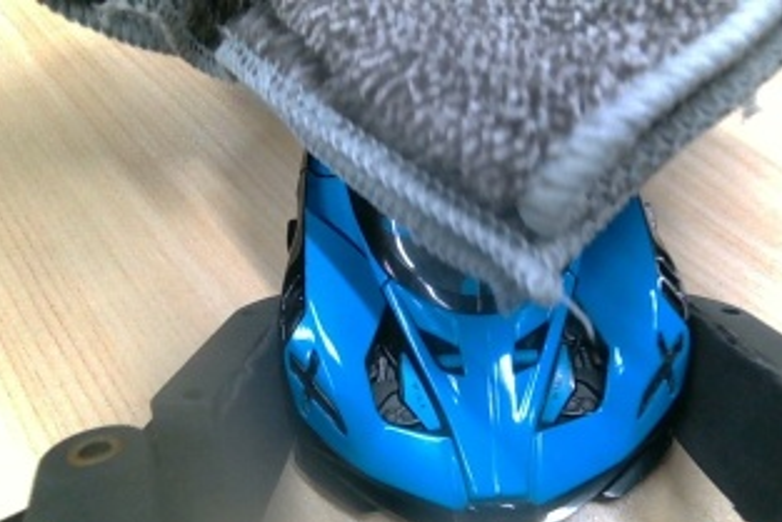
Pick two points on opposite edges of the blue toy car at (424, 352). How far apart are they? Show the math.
Actual size ≈ 5.7 cm
Edge pixels: (282, 334), (681, 386)
Size in the image = sqrt((681 - 282)^2 + (386 - 334)^2) = 402 px
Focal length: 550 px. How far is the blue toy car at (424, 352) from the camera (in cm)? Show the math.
Distance = focal length * actual size / size in the image = 550 * 5.7 / 402 = 7.8 cm
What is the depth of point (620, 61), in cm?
6.6
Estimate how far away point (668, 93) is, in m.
0.064
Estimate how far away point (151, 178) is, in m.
0.137
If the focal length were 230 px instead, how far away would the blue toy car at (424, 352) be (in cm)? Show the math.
Distance = focal length * actual size / size in the image = 230 * 5.7 / 402 = 3.3 cm
